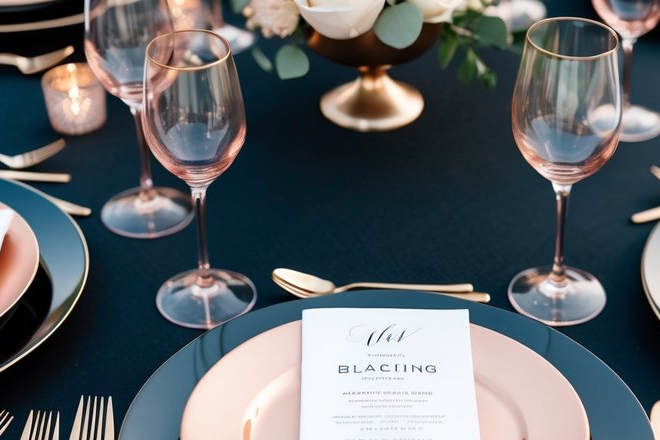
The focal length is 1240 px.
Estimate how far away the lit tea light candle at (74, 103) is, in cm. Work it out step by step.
Opposite edges: (74, 62), (74, 136)
Actual span ~ 8.7 cm
Apparent span = 136 - 62 = 74 px
Depth = focal length * actual span / apparent span = 1240 * 8.7 / 74 = 145.8 cm
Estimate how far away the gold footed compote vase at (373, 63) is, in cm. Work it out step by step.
Opposite edges: (308, 40), (437, 40)
Actual span ~ 15.8 cm
Apparent span = 437 - 308 = 129 px
Depth = focal length * actual span / apparent span = 1240 * 15.8 / 129 = 151.9 cm
